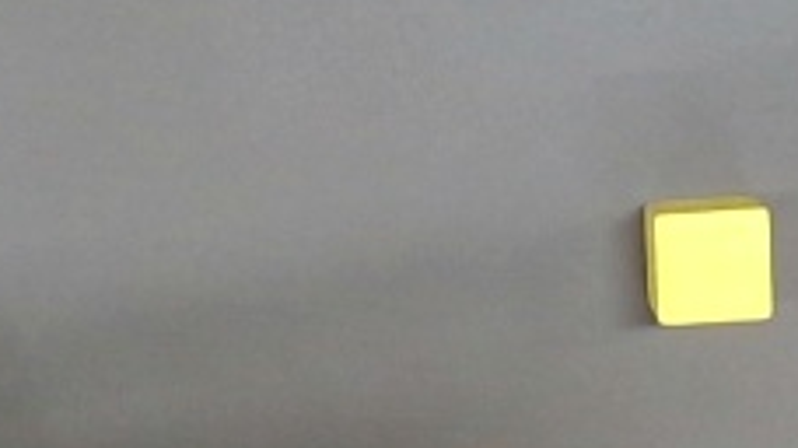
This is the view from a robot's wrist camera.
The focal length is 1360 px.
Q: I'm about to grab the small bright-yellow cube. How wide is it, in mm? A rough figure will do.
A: 53
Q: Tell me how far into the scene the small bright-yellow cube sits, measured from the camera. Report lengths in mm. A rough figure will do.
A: 585
